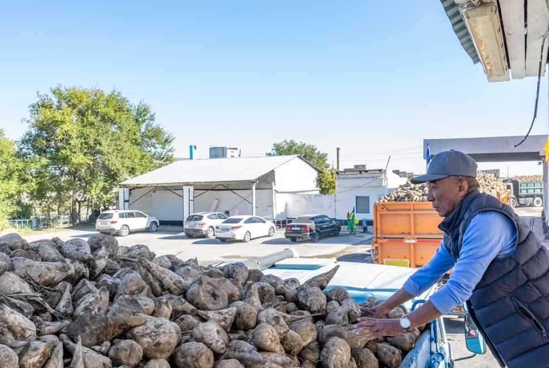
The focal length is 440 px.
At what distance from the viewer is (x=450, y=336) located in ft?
21.4

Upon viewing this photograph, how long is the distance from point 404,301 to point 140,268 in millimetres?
1613

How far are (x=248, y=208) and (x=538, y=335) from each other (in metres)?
26.7

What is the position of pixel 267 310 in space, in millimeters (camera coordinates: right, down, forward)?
(-36, 696, 2427)

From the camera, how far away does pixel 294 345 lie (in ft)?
7.41

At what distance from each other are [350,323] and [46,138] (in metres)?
35.5

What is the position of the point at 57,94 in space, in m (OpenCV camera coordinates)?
(-16.22, -6.68, 34.37)

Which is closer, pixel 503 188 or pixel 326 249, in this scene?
pixel 503 188

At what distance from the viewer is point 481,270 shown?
2096 mm

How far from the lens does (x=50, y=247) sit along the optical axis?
277 centimetres

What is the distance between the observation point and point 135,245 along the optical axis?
3426 mm

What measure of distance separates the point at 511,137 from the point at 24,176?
1191 inches

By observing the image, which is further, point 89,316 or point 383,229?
point 383,229

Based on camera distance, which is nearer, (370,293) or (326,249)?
(370,293)

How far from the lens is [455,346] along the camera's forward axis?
6.12 meters

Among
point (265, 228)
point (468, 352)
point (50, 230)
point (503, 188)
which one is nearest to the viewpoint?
point (468, 352)

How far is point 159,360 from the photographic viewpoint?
1918 millimetres

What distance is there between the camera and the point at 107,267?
9.40 ft

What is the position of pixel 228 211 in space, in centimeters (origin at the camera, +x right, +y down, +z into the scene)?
(-301, 181, 2937)

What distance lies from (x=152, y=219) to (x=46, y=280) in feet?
84.9

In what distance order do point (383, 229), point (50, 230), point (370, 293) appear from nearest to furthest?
point (370, 293), point (383, 229), point (50, 230)

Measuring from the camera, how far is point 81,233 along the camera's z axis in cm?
2625

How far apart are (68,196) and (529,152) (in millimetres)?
30412
